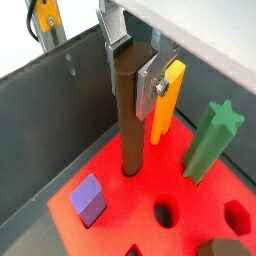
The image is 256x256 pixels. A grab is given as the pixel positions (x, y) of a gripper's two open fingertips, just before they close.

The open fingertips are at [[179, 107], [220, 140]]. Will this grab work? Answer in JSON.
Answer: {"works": false, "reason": "finger_hits_object"}

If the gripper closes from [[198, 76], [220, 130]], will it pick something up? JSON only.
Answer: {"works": false, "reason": "finger_hits_object"}

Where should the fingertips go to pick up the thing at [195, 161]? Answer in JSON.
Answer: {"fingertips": [[191, 118], [234, 156]]}

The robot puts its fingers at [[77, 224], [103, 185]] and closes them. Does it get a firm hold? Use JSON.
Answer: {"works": true}

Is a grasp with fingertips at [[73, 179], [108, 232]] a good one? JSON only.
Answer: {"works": true}

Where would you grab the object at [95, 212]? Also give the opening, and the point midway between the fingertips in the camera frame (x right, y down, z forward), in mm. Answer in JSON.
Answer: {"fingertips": [[68, 217], [110, 190]], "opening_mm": 57, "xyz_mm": [-44, 73, 199]}

